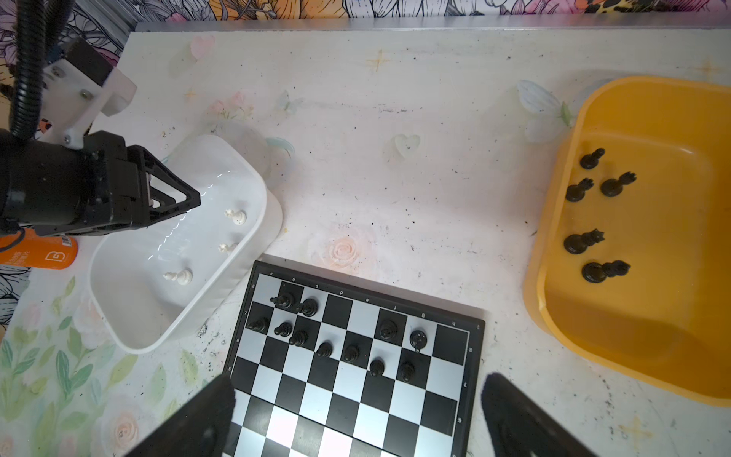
which way does the yellow tub at (648,322) need to move to get to the board at (316,406)? left or right? Left
Judging by the photo, is the corner square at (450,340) left of the gripper fingertips or right of them? Right
For the gripper to reach the board at (316,406), is the correct image-space direction down or up? Down
Will the fingertips stop short of the corner square if the gripper is pushed forward 0.3 m? Yes or no? No
